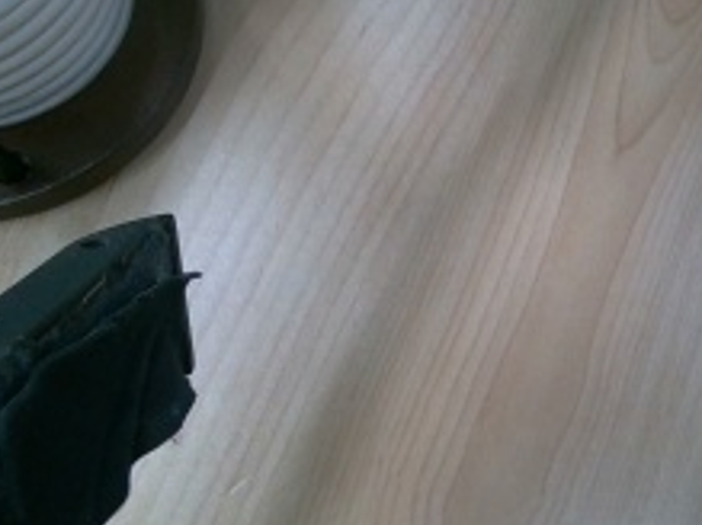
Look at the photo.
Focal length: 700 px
Operator: 0.071 m — is point (x=213, y=468) closer than that to the camera?
Robot: no
Operator: Distance of point (x=184, y=251) from the lens?
Robot: approximately 0.181 m
Operator: Does the gap between the lens and point (x=568, y=347) exceed 0.086 m?
Robot: yes
Operator: From where this photo was taken, how far away is point (x=258, y=14)?
Robot: approximately 0.195 m
Operator: Estimate the distance between the camera and point (x=556, y=392).
Robot: approximately 0.173 m
Operator: Tell me how far into the scene point (x=264, y=46) sits, measured from the camera.
Robot: approximately 0.193 m
Operator: is point (x=200, y=267) closer than 0.09 m to the camera
Robot: no
